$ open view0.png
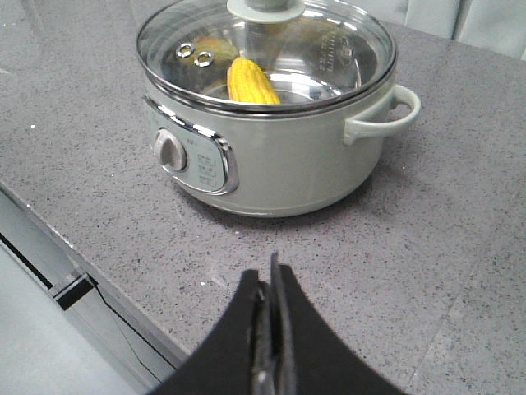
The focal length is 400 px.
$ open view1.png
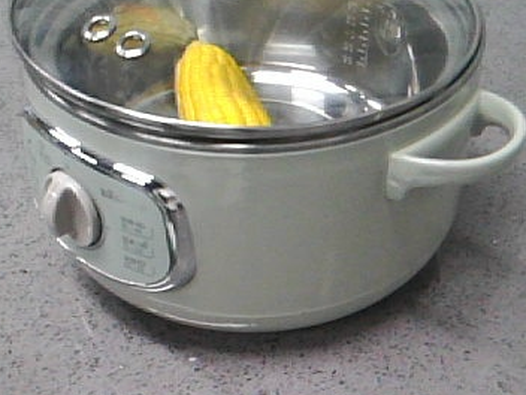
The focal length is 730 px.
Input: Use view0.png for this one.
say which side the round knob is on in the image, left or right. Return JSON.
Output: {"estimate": "left"}
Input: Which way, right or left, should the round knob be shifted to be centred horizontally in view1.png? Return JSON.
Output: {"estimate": "right"}
